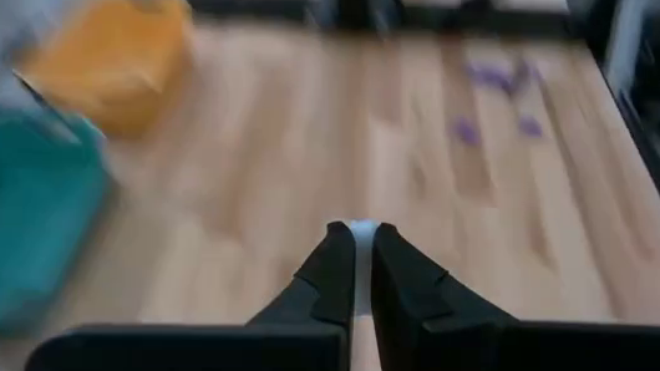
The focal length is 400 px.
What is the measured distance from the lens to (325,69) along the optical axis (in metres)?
0.57

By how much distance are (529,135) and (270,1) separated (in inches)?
17.47

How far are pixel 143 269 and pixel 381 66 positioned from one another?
0.40 metres

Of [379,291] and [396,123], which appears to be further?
[396,123]

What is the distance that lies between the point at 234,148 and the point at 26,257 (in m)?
0.24

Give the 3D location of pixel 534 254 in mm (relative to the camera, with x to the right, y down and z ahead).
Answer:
(202, 68, 401)

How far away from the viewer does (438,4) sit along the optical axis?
0.62m

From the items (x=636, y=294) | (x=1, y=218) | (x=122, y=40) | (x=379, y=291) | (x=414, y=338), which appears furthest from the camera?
(x=122, y=40)

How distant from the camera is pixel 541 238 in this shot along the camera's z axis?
16.18 inches

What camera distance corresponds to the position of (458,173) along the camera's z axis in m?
0.46

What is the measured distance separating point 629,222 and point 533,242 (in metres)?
0.11

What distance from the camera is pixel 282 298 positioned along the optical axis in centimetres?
6.6

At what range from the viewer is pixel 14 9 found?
86.41 inches

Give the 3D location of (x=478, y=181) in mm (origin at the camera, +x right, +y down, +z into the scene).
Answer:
(167, -5, 453)

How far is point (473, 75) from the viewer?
1.835 ft

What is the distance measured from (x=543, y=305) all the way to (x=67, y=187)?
502mm

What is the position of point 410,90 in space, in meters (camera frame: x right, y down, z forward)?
(0.108, -0.129, 0.542)

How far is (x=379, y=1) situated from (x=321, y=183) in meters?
0.32

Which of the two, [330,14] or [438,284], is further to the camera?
[330,14]

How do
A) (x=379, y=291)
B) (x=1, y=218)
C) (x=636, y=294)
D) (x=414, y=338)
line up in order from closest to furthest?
(x=414, y=338) < (x=379, y=291) < (x=636, y=294) < (x=1, y=218)

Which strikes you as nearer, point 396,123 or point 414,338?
point 414,338

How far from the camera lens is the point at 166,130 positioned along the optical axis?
0.50 meters

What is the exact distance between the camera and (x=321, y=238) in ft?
1.35
